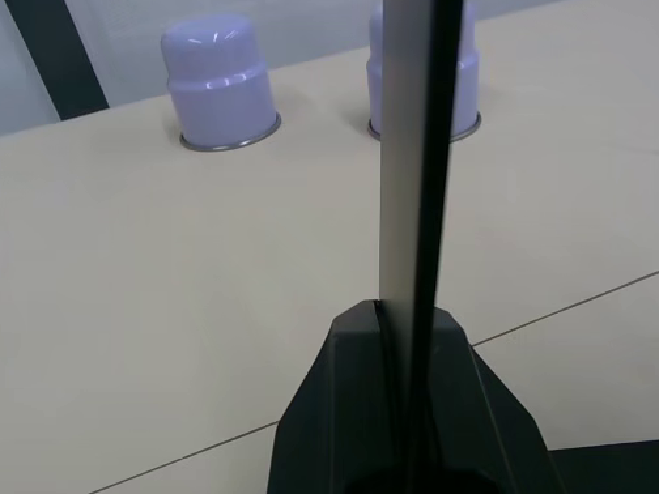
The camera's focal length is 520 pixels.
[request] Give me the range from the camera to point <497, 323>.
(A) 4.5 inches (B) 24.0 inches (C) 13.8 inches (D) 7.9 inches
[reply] (D) 7.9 inches
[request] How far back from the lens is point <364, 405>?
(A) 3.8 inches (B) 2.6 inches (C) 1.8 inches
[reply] (B) 2.6 inches
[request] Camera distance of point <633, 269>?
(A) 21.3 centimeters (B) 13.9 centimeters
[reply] (A) 21.3 centimeters
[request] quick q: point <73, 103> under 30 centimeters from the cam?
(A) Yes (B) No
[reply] (B) No
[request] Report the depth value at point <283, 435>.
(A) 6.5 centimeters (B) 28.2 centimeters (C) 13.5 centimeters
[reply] (A) 6.5 centimeters
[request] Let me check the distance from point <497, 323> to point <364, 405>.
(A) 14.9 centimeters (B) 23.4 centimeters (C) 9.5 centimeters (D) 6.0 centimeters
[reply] (A) 14.9 centimeters
